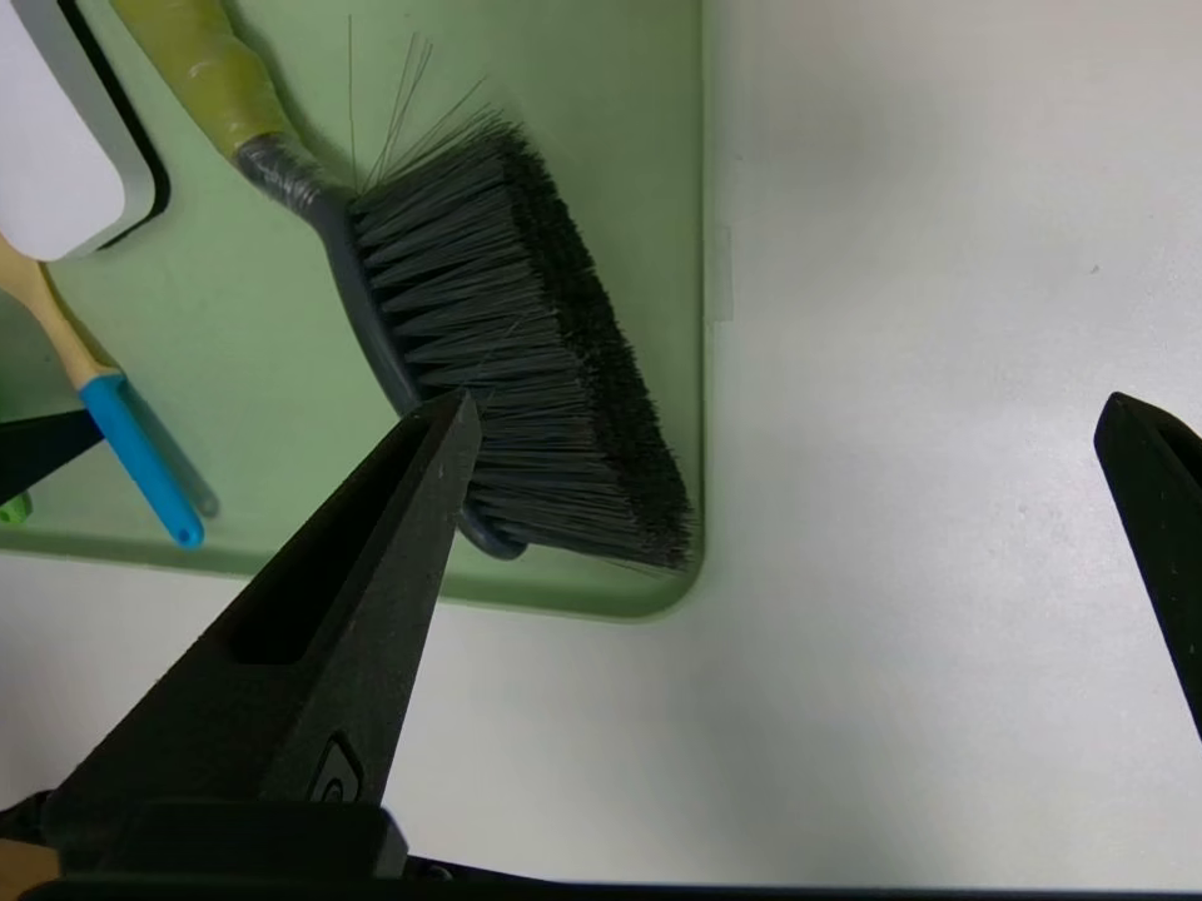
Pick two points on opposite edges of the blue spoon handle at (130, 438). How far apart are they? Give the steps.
Real span ≈ 7.7 cm
Opposite edges: (97, 378), (191, 547)
Span in pixels = sqrt((191 - 97)^2 + (547 - 378)^2) = 193 px
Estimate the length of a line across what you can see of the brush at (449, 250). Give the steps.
Real span ≈ 7.9 cm
Opposite edges: (349, 317), (552, 182)
Span in pixels = sqrt((552 - 349)^2 + (317 - 182)^2) = 244 px
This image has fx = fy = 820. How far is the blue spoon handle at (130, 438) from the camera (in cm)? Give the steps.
Distance from the camera = focal length * real span / span in pixels = 820 * 7.7 / 193 = 32.7 cm
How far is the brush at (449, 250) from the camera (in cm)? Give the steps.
Distance from the camera = focal length * real span / span in pixels = 820 * 7.9 / 244 = 26.5 cm
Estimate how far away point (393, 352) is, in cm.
25.8
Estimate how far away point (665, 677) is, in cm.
32.0
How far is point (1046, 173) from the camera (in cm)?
25.3
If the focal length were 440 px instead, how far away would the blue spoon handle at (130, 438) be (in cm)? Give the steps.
Distance from the camera = focal length * real span / span in pixels = 440 * 7.7 / 193 = 17.6 cm
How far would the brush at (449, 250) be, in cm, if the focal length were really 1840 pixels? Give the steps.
Distance from the camera = focal length * real span / span in pixels = 1840 * 7.9 / 244 = 59.6 cm
